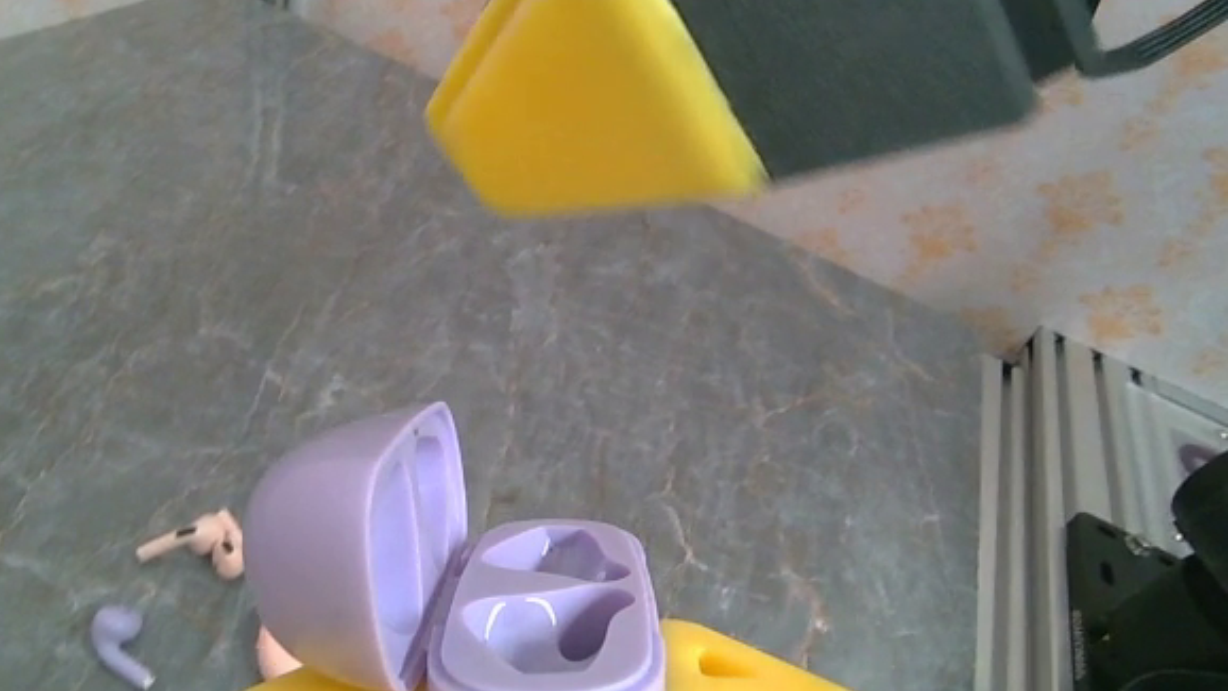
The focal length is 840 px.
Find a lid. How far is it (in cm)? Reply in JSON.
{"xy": [357, 519], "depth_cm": 6.4}
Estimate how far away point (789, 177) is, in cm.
9.6
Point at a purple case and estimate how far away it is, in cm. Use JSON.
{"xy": [532, 624], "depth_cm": 7.3}
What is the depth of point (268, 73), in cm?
63.5
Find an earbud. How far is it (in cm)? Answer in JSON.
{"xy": [115, 626], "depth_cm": 29.1}
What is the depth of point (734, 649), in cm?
8.0
